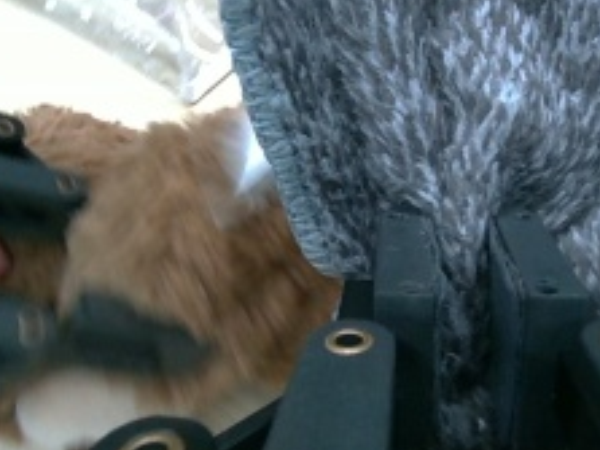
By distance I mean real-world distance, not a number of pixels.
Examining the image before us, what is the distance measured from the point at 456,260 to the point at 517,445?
0.101ft

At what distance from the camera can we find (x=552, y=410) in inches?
3.02

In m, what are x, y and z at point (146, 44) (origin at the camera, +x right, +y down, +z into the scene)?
(-0.102, -0.124, 0.421)

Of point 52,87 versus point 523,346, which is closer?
point 523,346

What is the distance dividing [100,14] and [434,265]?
1.386 ft

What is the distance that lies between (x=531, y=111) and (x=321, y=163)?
0.041 m

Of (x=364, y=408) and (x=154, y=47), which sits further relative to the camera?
(x=154, y=47)

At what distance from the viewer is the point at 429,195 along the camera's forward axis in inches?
3.97

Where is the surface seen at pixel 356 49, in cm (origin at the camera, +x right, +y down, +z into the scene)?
(1.0, -3.1, 10.2)

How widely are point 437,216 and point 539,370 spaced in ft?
0.109

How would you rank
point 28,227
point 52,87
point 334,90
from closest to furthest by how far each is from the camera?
1. point 334,90
2. point 28,227
3. point 52,87

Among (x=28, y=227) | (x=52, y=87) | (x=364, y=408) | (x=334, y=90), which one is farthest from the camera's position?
(x=52, y=87)

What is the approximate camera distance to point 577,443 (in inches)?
2.76

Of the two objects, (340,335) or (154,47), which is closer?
(340,335)

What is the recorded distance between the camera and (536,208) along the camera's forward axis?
0.113 meters

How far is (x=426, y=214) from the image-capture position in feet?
0.329

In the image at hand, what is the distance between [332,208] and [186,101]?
0.976ft

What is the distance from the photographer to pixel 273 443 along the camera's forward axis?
0.186 feet

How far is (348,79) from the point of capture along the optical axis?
103 mm

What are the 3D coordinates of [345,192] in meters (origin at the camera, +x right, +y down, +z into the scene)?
(0.009, -0.006, 0.107)

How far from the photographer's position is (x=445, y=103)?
0.103m

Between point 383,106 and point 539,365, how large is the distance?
0.051 m

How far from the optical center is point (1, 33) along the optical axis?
1.439ft
